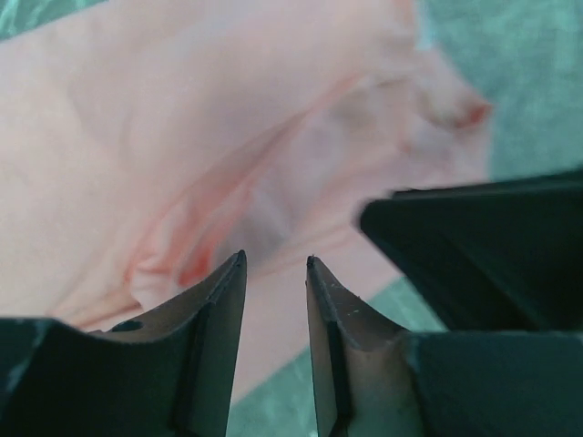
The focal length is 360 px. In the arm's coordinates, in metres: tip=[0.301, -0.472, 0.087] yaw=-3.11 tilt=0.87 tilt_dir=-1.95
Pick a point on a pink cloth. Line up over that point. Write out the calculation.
Pink cloth: at (178, 134)
Where the gripper would land: (230, 239)
Error right in the image ≈ -0.029 m
Error up in the image ≈ 0.059 m
Image right, in the arm's axes = (cos(yaw), sin(yaw)) = (cos(-3.11), sin(-3.11)) = (-1.000, -0.032)
Image up, in the arm's axes = (-sin(yaw), cos(yaw)) = (0.032, -1.000)
Move = error right · image right + error up · image up = -0.029 · (-1.000, -0.032) + 0.059 · (0.032, -1.000) = (0.031, -0.058) m
Target = tip + move = (0.301, -0.472) + (0.031, -0.058) = (0.332, -0.530) m
Distance to move = √(0.031² + (-0.058)²) = 0.066 m
Lined up already (within 0.02 m)? 0.066 ≥ 0.02, so no
